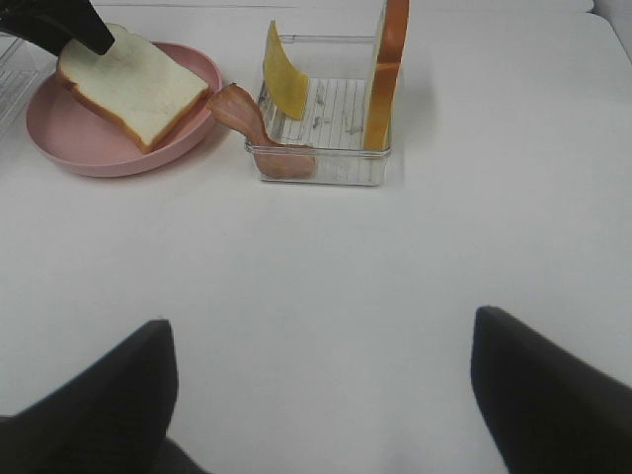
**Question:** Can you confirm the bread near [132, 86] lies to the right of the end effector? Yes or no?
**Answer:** no

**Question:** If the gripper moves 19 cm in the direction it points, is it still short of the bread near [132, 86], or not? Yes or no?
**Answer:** yes

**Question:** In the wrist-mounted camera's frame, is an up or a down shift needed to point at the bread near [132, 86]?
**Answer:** up

